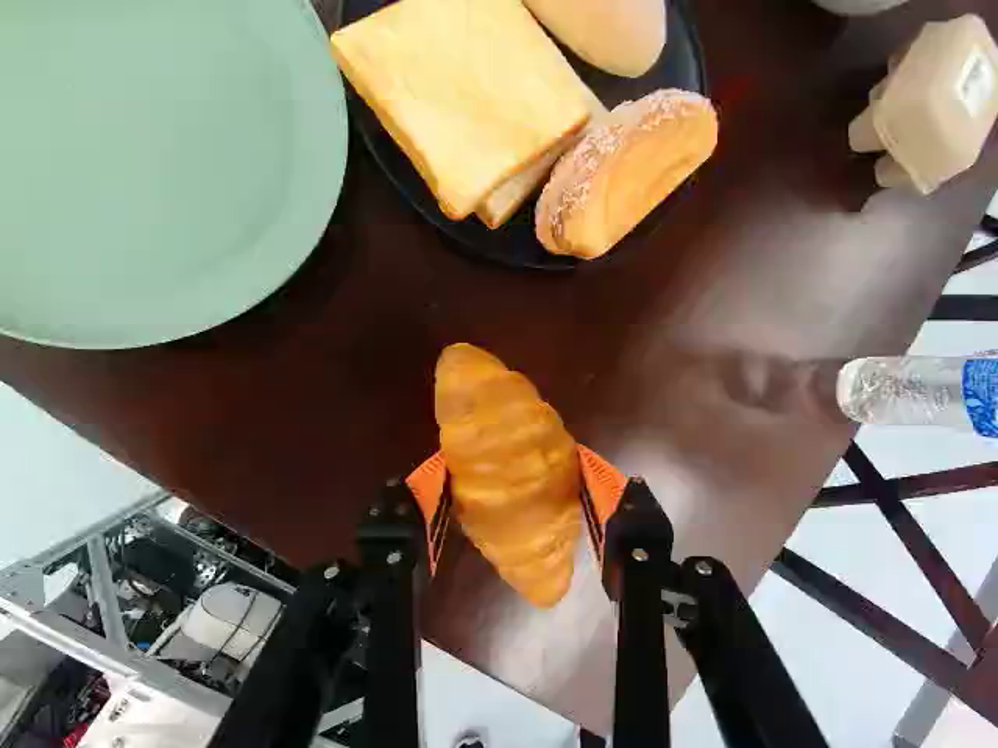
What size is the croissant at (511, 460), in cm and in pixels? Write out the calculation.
Actual span ≈ 12.6 cm
Endpoints: (488, 354), (542, 604)
Apparent span = √((542 - 488)² + (604 - 354)²) = 256 px
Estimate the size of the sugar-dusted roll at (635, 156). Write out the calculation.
Actual span ≈ 13.0 cm
Endpoints: (543, 243), (700, 96)
Apparent span = √((700 - 543)² + (243 - 96)²) = 215 px
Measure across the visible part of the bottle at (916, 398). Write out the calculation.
Actual span ≈ 5.4 cm
Endpoints: (916, 357), (916, 424)
Apparent span = 424 - 357 = 67 px
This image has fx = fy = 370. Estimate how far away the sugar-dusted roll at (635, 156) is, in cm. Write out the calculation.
Depth = focal length · actual span / apparent span = 370 · 13.0 / 215 = 22.4 cm
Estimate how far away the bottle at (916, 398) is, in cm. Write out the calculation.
Depth = focal length · actual span / apparent span = 370 · 5.4 / 67 = 29.8 cm
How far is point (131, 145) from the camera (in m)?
0.20
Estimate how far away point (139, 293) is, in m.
0.20
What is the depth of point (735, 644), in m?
0.10
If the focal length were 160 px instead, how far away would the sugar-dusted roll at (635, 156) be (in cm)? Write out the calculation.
Depth = focal length · actual span / apparent span = 160 · 13.0 / 215 = 9.7 cm
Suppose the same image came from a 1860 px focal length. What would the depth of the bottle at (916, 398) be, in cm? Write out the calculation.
Depth = focal length · actual span / apparent span = 1860 · 5.4 / 67 = 149.9 cm
